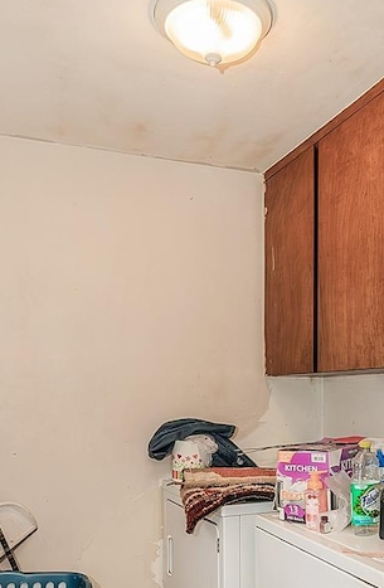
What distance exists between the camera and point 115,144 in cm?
317

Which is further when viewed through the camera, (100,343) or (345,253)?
(100,343)

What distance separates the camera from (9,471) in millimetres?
2941

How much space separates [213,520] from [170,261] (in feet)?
4.27

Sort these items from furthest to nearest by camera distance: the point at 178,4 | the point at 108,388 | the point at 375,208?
the point at 108,388 → the point at 375,208 → the point at 178,4

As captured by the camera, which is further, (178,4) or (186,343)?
(186,343)

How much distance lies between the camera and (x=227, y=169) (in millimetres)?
3429

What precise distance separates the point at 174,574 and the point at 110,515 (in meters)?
0.40

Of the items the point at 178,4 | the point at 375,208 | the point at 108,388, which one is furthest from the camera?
the point at 108,388

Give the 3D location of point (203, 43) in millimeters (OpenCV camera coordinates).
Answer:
(40, -704, 2092)

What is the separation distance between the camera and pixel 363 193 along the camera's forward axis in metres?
2.53

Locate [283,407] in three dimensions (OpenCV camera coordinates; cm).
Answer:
(45, 56, 337)

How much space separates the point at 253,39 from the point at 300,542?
1441mm

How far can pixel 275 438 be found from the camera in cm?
333

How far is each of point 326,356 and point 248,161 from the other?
3.56 ft

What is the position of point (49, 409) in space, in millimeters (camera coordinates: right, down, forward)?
(-600, 500, 3033)

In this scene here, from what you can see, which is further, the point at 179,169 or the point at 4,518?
the point at 179,169

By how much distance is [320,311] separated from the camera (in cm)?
283

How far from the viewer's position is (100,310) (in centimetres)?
316

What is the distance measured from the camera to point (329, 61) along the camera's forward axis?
2.34 metres

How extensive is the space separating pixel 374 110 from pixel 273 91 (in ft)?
1.20

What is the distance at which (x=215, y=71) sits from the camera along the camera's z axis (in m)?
2.44

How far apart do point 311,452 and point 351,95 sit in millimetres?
1330
